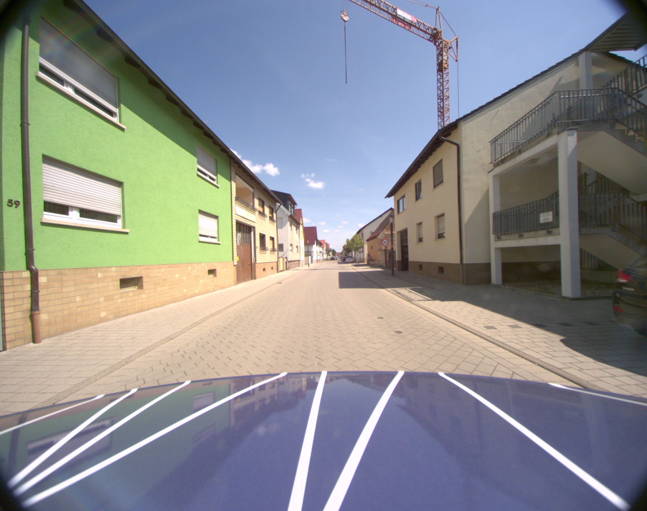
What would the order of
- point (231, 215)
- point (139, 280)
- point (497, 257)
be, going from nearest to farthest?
point (139, 280)
point (497, 257)
point (231, 215)

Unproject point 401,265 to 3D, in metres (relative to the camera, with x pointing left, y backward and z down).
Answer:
(-7.08, -21.12, 0.72)

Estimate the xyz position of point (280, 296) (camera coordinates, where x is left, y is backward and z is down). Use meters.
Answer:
(1.99, -10.27, 1.73)

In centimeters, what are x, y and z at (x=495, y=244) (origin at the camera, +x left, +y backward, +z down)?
(-699, -932, -57)

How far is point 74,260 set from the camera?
5097mm

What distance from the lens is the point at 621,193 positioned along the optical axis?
308 inches

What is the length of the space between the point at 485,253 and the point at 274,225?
1711 centimetres

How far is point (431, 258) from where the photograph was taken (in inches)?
537

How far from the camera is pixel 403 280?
13.7 m

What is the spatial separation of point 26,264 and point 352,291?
30.0 feet

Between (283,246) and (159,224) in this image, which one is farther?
(283,246)

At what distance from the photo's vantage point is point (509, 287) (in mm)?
8877

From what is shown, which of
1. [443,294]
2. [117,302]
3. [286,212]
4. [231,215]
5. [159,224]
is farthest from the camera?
[286,212]

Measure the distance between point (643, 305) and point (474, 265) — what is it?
712 cm

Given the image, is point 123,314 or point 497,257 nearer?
point 123,314

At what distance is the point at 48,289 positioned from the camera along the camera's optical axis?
180 inches

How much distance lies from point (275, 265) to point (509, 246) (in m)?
18.1

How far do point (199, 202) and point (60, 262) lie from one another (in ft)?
18.8

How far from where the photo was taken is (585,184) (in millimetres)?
9146

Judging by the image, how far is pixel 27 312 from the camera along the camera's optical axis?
4187 mm

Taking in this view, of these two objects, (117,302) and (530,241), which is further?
(530,241)

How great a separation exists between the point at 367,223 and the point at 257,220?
1223 inches

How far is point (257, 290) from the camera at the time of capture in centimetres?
1204
